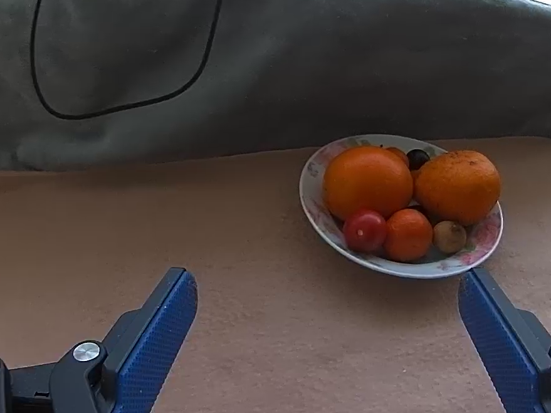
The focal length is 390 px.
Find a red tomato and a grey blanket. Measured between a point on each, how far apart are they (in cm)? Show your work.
Red tomato: at (364, 230), depth ≈ 26.5 cm
Grey blanket: at (272, 52), depth ≈ 29.9 cm
Offset across the image ≈ 15.4 cm
Depth offset = 29.9 - 26.5 = 3.4 cm
Straight-line distance = sqrt(offset across the image^2 + depth offset^2) = sqrt(15.4^2 + 3.4^2) = 15.8 cm
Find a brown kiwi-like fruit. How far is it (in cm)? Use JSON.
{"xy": [449, 235], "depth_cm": 28.2}
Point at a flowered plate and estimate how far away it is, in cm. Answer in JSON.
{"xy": [486, 245], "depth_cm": 28.5}
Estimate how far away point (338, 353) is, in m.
0.23
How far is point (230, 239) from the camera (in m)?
0.29
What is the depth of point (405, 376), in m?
0.22
